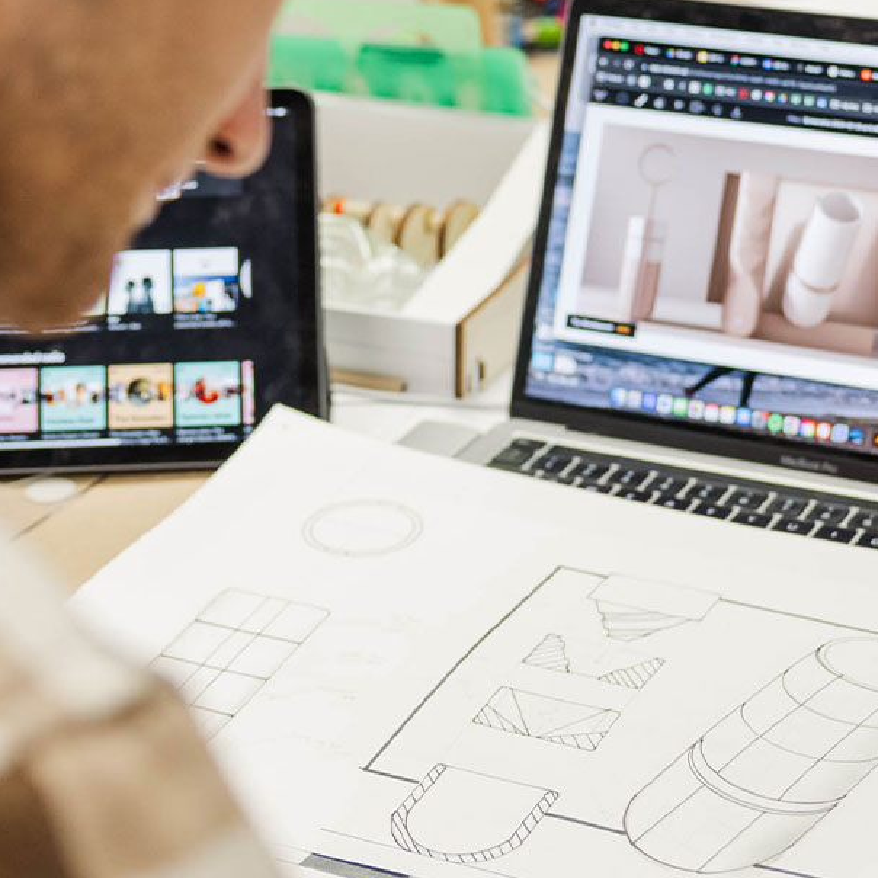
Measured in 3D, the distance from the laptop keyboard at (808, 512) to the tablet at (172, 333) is 1ft.
